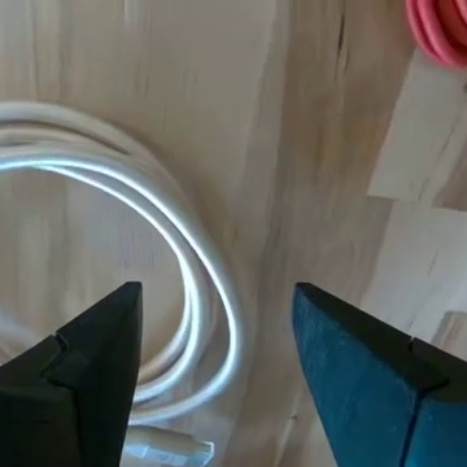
Sideways adjustment for the white coil seen at [61, 247]? Roughly is fine. Reply in plain English. I'd say 60 mm left.
how far ahead of the gripper tips is the white coil seen at [61, 247] along its axis
Roughly is fine. Reply in plain English. 67 mm more.
